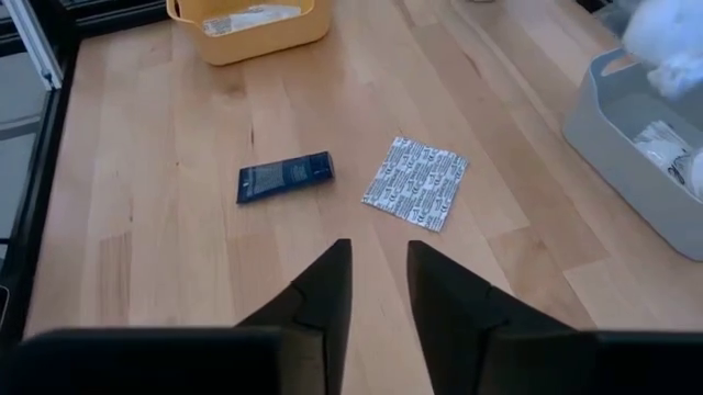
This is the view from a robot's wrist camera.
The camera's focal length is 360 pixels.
How far away from the viewer does the dark tube near (283, 176) sit (mm)? A rough figure will do.
Answer:
359 millimeters.
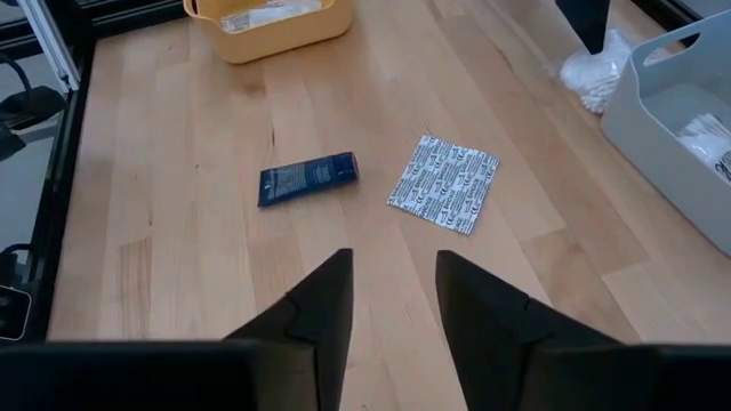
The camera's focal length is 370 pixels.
How far away from the viewer does point (330, 64) sit (mm)? A rough figure will do.
Answer:
465 millimeters.
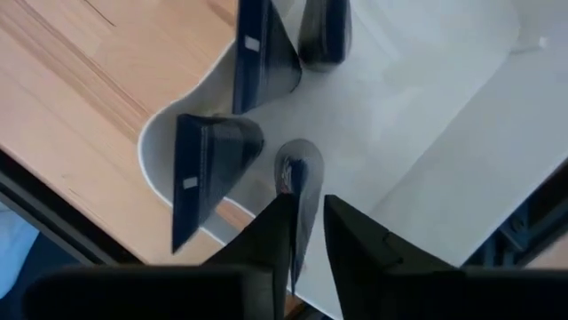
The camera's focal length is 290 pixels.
How far away from the viewer does point (100, 74) sit (mm)? A rough figure will do.
Answer:
187 millimeters.
